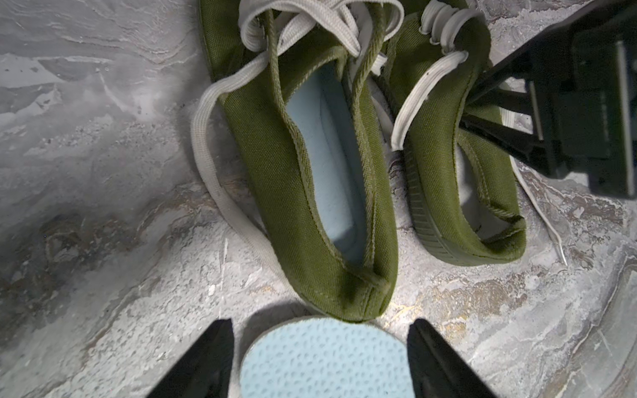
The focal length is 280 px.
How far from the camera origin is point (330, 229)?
173mm

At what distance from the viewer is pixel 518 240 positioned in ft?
0.668

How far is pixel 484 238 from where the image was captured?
22.0cm

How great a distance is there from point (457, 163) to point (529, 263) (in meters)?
0.109

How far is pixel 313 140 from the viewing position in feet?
0.570

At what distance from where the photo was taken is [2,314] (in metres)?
0.156

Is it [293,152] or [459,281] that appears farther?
[459,281]

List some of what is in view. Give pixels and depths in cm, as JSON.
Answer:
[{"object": "white-lined shoe", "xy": [440, 135], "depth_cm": 17.4}, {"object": "insole", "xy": [327, 380], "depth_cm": 19.8}]

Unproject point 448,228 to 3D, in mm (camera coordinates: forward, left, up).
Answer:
(190, -87, -17)

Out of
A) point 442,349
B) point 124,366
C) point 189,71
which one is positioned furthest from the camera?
point 189,71

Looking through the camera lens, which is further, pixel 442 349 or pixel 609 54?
pixel 609 54

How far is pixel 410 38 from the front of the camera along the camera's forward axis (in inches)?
7.28

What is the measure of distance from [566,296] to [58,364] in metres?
0.378

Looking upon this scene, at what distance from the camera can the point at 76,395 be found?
0.162 metres

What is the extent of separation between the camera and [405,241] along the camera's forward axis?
0.222m

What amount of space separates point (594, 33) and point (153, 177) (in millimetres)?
242

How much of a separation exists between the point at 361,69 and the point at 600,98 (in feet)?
0.378

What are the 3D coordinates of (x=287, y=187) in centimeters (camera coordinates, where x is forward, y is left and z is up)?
(15.5, 1.7, 0.7)
